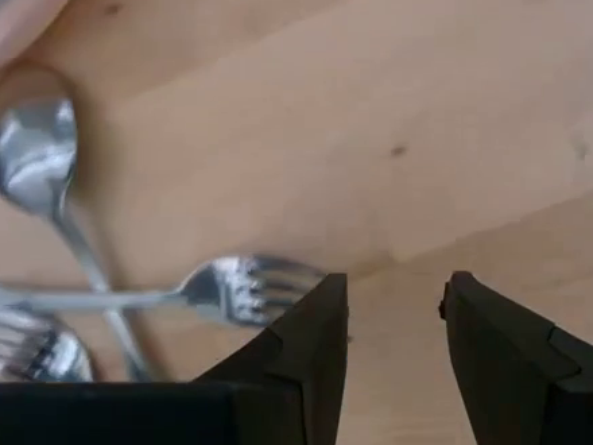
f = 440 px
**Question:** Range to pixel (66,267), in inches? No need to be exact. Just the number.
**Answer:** 7

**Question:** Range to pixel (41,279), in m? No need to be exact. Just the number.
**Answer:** 0.18

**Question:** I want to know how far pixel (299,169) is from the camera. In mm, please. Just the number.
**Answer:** 156

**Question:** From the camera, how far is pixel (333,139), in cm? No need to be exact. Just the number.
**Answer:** 15

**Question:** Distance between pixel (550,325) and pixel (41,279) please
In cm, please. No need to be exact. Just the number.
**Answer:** 18

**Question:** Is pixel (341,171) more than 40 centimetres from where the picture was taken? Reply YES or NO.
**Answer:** NO.

